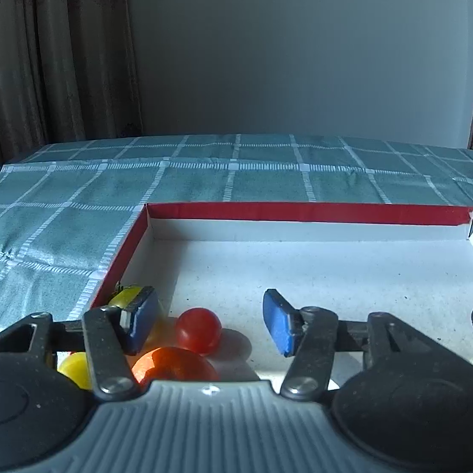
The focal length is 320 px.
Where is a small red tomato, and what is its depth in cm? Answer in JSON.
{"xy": [198, 326], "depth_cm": 16.1}
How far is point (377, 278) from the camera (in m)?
0.209
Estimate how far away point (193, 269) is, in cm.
22.9
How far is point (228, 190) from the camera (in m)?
0.345
